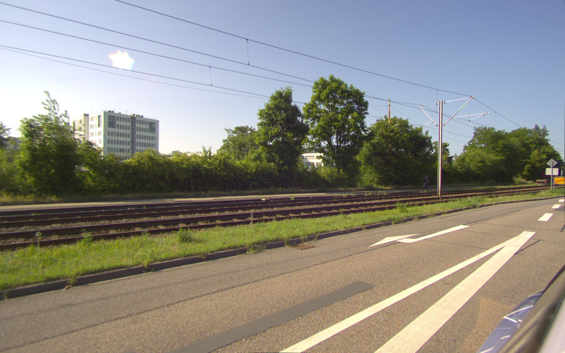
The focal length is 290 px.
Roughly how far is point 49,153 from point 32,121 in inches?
71.1

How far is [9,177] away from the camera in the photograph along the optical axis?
1835 centimetres

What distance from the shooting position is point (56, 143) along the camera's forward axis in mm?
16823

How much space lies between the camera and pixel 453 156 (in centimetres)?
4793

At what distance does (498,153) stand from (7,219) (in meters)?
72.7

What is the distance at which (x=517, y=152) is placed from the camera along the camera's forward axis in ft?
210

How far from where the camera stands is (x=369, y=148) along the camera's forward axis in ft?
119

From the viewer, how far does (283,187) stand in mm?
26866

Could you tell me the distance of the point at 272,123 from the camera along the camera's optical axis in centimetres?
2676

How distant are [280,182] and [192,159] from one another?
27.4 ft

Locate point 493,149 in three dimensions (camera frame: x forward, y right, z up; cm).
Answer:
(6019, 4417, 466)

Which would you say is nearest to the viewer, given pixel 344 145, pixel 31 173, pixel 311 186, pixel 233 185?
pixel 31 173

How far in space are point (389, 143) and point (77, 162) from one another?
101 feet

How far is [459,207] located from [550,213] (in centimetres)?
319

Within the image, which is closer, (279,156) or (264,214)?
(264,214)

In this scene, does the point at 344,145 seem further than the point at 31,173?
Yes

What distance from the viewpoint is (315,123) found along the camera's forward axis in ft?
109

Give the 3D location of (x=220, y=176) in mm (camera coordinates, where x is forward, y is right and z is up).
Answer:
(23038, -4573, -229)

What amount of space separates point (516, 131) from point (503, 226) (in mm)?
77880

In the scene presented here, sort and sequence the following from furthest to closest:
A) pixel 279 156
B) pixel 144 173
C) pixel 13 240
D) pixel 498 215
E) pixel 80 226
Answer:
pixel 279 156 > pixel 144 173 > pixel 498 215 > pixel 80 226 > pixel 13 240

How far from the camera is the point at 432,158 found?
135 feet

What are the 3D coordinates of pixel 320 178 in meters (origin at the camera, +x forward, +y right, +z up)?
(29.44, 4.21, -0.49)

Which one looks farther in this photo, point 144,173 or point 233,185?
point 233,185
